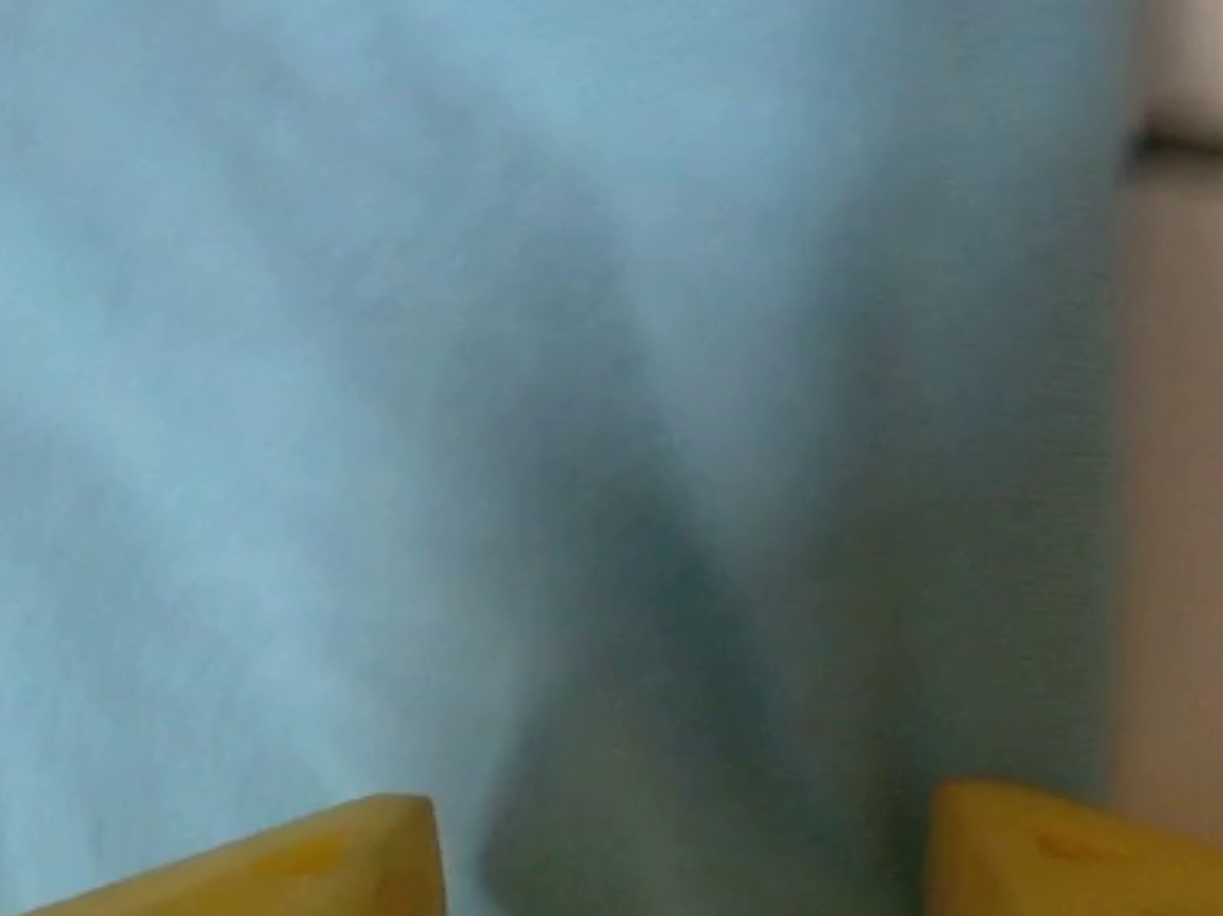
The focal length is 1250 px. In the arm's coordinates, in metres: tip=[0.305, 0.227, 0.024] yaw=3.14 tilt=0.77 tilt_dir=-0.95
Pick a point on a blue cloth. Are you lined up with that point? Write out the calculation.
Blue cloth: pixel (377, 216)
Going straight down, the gripper lands at: (750, 826)
Error right in the picture ≈ -0.029 m
Error up in the picture ≈ 0.054 m
Picture right, in the arm's axes = (cos(yaw), sin(yaw)) = (cos(3.14), sin(3.14)) = (-1.000, 0.002)
Picture up, in the arm's axes = (-sin(yaw), cos(yaw)) = (-0.002, -1.000)
Move = error right × picture right + error up × picture up = -0.029 × (-1.000, 0.002) + 0.054 × (-0.002, -1.000) = (0.029, -0.054) m
Goal = tip + move = (0.305, 0.227) + (0.029, -0.054) = (0.334, 0.173) m
Distance to move = √(0.029² + (-0.054)²) = 0.061 m
Lined up (within 0.02 m)? 0.061 ≥ 0.02, so no
